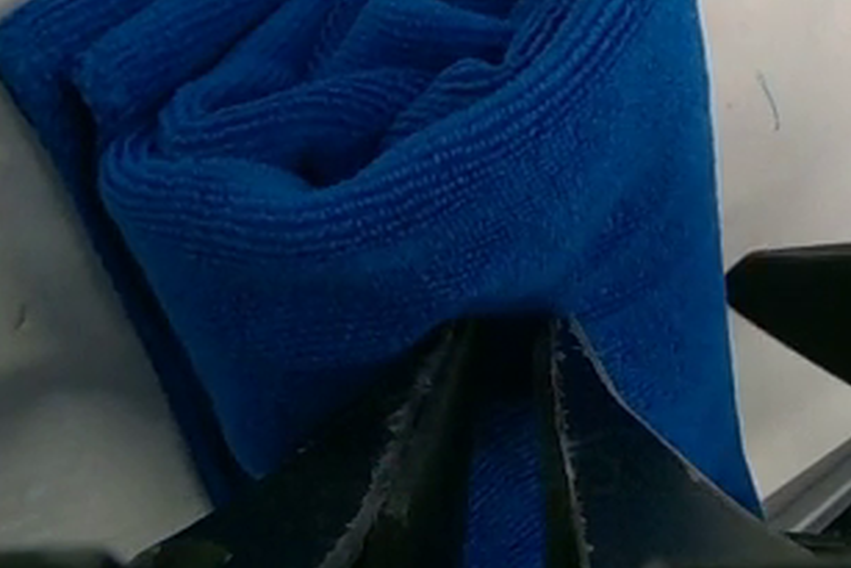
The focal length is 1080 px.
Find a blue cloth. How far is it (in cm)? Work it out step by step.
Pixel: (383, 98)
Edge pixels: (87, 225), (713, 155)
Size in the image = sqrt((713 - 87)^2 + (225 - 155)^2) = 630 px
Real size: about 8.4 cm
Distance = focal length * real size / size in the image = 1080 * 8.4 / 630 = 14.4 cm
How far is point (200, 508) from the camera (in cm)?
16.7
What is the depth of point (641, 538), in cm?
7.5
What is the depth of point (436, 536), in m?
0.105
